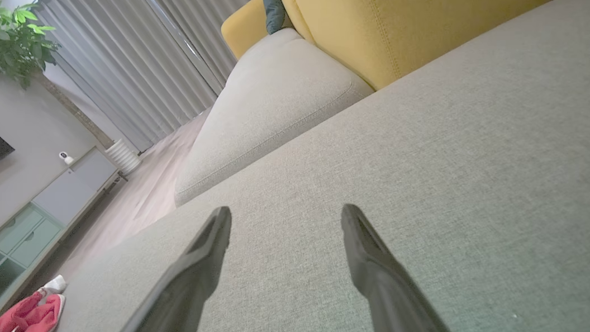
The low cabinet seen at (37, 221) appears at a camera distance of 1912 mm.
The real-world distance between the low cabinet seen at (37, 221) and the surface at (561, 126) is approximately 2770 mm.
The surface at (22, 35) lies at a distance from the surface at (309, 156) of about 3631 mm.
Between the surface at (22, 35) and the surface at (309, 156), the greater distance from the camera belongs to the surface at (22, 35).
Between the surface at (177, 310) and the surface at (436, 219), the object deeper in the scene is the surface at (436, 219).
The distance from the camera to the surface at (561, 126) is 193 mm.
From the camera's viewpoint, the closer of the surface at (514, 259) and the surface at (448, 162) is the surface at (514, 259).
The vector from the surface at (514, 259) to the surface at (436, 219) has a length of 48 mm.
